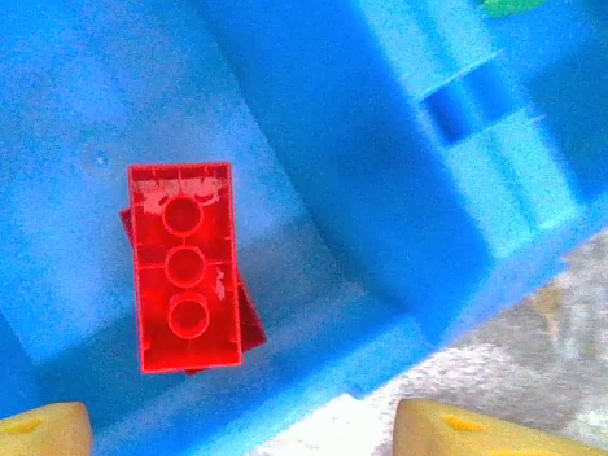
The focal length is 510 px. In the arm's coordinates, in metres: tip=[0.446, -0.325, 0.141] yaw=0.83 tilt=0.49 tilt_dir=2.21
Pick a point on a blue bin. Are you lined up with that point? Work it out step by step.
Blue bin: at (424, 148)
Spot straight below the gripper: (218, 358)
Gap right in the picture: about 0.039 m
Gap up in the picture: about 0.055 m
Picture right, in the arm's axes = (cos(yaw), sin(yaw)) = (cos(0.83), sin(0.83)) = (0.675, 0.738)
Picture up, in the arm's axes = (-sin(yaw), cos(yaw)) = (-0.738, 0.675)
Move = gap right * picture right + gap up * picture up = 0.039 * (0.675, 0.738) + 0.055 * (-0.738, 0.675) = (-0.014, 0.066) m
New position = tip + move = (0.446, -0.325) + (-0.014, 0.066) = (0.432, -0.259) m
Length of the move = sqrt((-0.014)^2 + 0.066^2) = 0.067 m
Lined up (within 0.02 m)? 0.067 >= 0.02, so no
